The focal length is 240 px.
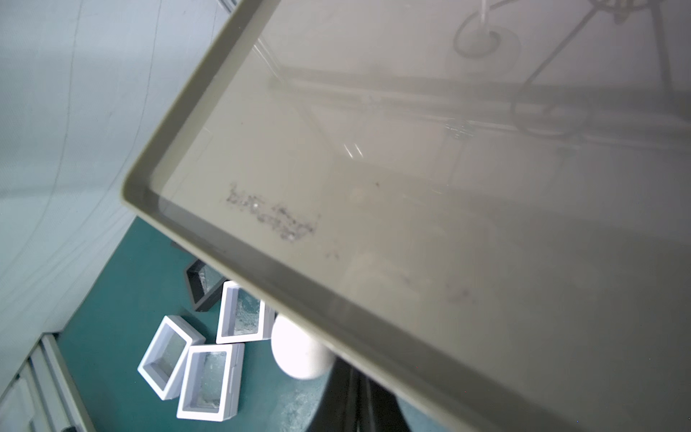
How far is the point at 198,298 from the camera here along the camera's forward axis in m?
0.349

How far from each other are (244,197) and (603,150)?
111 mm

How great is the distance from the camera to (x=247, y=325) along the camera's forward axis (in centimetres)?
30.7

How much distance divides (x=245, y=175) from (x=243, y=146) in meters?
0.015

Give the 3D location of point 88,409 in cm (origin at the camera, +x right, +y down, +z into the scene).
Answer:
(-37.8, 26.6, 34.9)

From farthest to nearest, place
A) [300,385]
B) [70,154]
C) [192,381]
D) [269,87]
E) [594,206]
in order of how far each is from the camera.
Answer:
[70,154] > [192,381] > [300,385] > [269,87] > [594,206]

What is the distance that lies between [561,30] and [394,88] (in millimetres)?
54

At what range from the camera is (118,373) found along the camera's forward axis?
1.161ft

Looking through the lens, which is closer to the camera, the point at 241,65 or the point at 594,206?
the point at 594,206

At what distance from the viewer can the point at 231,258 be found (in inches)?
3.32

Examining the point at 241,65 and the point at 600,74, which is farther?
the point at 241,65

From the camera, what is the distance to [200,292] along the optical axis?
14.05 inches

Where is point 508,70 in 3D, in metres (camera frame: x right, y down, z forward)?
(0.051, -0.043, 0.079)

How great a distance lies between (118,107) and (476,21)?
611 millimetres

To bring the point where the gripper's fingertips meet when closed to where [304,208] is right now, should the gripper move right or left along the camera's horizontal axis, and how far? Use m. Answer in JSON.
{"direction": "left", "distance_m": 0.021}

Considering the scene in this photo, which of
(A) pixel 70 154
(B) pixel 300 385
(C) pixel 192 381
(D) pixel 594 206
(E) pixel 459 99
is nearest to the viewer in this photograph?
(D) pixel 594 206

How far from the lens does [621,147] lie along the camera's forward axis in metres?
0.061

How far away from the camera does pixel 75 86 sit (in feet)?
1.322

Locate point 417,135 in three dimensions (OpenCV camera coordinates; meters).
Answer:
(0.023, -0.024, 0.082)

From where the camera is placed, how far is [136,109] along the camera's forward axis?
47.0cm

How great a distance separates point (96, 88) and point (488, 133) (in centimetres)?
62.4

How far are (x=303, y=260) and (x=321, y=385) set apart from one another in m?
0.236

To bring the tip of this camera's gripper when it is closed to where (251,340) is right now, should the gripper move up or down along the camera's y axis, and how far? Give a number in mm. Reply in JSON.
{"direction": "down", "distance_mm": 94}

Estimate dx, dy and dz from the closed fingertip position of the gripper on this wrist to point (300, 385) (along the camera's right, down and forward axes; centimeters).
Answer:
(-5.9, 12.4, 16.7)

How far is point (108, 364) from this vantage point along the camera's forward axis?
1.201 feet

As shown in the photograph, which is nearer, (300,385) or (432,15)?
(432,15)

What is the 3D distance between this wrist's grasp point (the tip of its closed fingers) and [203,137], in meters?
0.115
